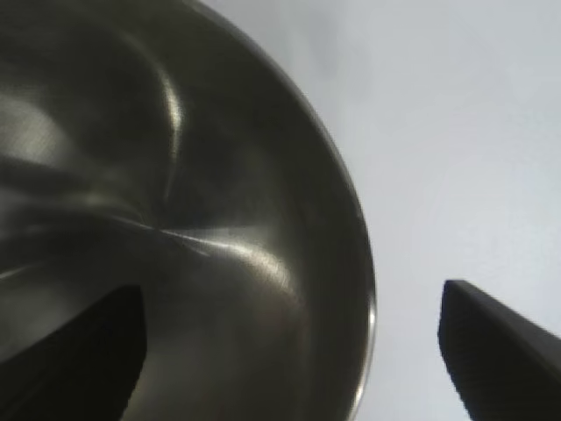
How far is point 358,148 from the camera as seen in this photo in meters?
0.23

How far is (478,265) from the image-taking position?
24.1cm

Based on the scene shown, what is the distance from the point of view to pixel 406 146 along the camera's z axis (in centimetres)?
23.5

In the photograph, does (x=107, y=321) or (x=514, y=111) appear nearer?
(x=107, y=321)

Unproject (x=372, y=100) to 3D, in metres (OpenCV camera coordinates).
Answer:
(0.046, -0.052, 0.233)

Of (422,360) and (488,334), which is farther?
(422,360)

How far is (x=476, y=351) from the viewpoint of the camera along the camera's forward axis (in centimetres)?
10.2

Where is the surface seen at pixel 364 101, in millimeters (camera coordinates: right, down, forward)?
(42, -51, 233)

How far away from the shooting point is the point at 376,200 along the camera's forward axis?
23.8 cm

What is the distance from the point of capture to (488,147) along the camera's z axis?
235 mm

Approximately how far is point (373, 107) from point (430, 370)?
0.479 ft

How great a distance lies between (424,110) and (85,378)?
0.655ft

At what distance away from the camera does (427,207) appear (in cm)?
23.9

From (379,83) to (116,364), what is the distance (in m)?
0.18

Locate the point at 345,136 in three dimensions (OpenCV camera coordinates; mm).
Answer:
(33, -33, 235)

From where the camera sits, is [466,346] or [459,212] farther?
[459,212]

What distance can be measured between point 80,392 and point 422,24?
21.9 centimetres

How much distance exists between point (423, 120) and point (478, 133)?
0.095 feet

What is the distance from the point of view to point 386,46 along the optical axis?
23.1cm

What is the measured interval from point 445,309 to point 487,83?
0.16 m

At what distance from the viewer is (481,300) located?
0.10m
